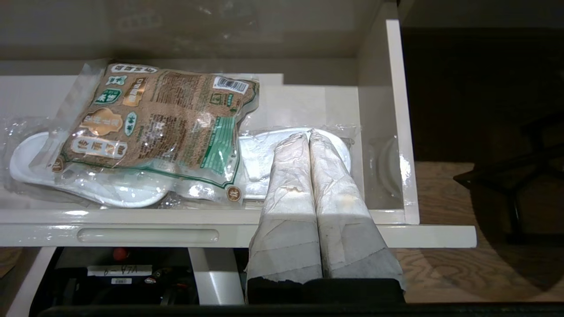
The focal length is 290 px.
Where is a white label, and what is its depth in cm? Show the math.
Location: (235, 86)
Endpoints: (214, 82), (247, 88)
Apparent span = √((247 - 214)² + (88 - 82)²) = 34 px
True span ≈ 5.3 cm
Distance from the camera = focal length × true span / apparent span = 290 × 5.3 / 34 = 45.2 cm
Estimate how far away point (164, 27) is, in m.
0.414
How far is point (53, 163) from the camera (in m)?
0.407
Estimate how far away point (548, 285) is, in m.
0.804
